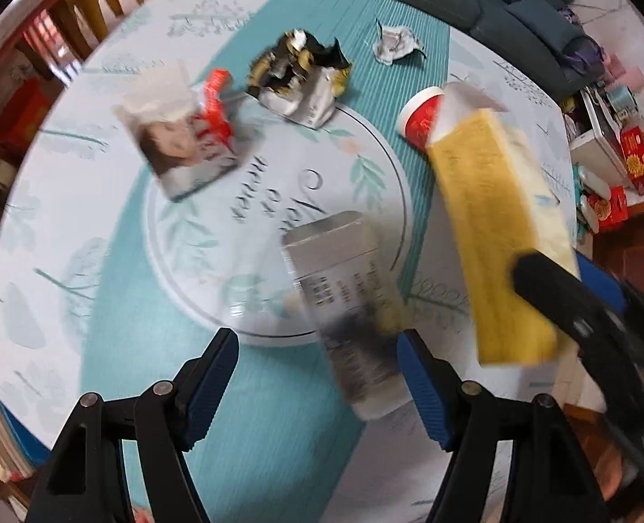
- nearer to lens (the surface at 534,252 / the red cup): The surface at 534,252.
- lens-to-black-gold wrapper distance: 168 mm.
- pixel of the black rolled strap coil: No black rolled strap coil in view.
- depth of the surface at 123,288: 156 mm.
